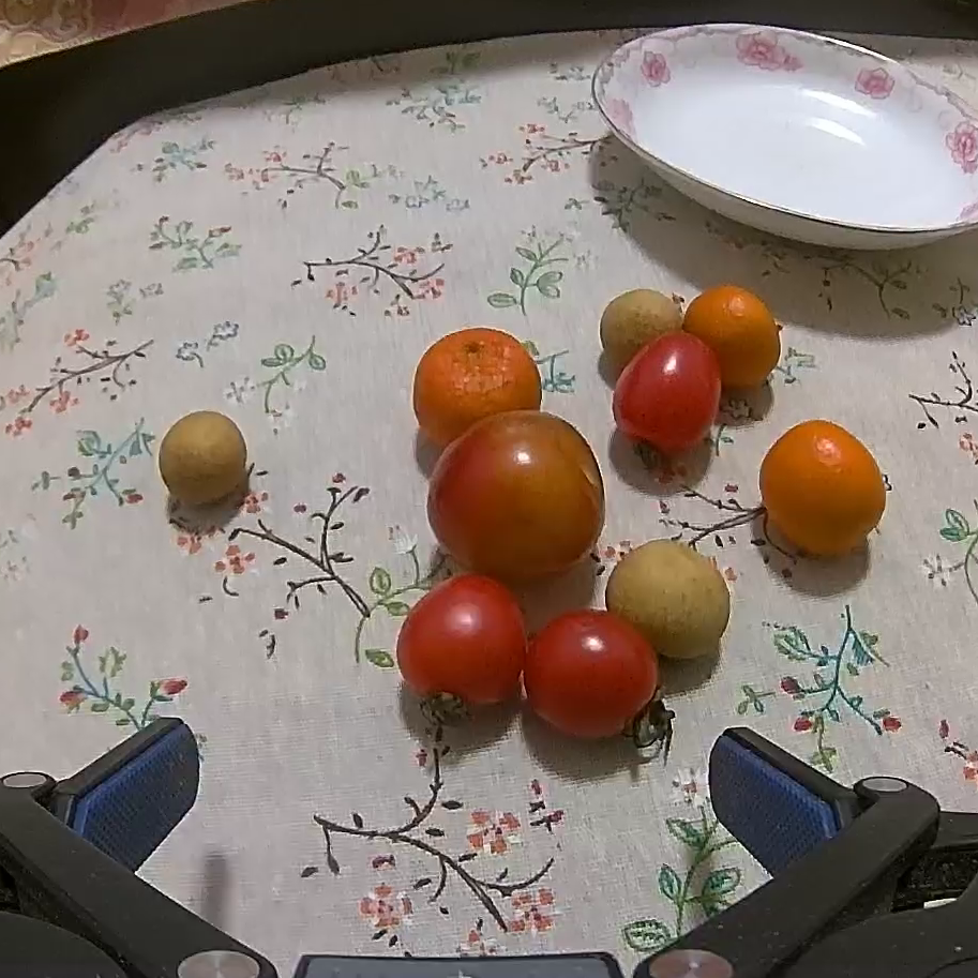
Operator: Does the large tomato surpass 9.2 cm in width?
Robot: No
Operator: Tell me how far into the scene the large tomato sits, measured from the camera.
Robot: 17.9 cm
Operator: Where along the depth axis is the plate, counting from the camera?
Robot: 30.1 cm
